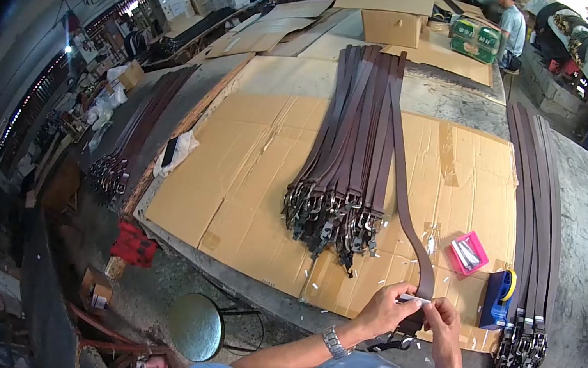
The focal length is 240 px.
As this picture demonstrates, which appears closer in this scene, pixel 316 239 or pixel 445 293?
pixel 445 293

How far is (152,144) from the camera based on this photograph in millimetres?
1138

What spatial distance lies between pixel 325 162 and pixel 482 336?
27.67 inches

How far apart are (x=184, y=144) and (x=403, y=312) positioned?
102.6cm

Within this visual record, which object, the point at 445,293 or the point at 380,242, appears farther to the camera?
the point at 380,242

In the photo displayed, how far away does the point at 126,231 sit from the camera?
0.980 meters

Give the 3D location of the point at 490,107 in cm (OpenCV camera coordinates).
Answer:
(87.7, -38.6, 78.7)

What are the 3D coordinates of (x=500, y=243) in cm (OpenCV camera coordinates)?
(58.9, 15.4, 48.6)

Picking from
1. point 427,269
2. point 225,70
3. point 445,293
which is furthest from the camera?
point 225,70

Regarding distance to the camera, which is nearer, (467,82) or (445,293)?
(445,293)

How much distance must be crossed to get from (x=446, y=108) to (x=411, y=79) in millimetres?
247

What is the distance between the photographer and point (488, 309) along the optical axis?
409mm

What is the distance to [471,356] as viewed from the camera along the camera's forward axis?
0.362 meters

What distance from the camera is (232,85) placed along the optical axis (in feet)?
4.021

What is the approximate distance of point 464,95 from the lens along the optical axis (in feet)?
2.818

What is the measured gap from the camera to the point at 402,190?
0.674m

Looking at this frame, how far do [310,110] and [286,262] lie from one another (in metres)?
0.632

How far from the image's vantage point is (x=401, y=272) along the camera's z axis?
0.546 m

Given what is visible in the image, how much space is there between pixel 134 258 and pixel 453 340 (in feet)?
4.430

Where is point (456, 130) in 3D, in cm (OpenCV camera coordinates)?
(60.2, -22.1, 74.4)

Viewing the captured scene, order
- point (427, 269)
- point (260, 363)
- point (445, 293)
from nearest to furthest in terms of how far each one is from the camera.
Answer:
point (260, 363) → point (427, 269) → point (445, 293)

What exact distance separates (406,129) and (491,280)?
1.932 ft

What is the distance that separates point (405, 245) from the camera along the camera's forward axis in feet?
1.923
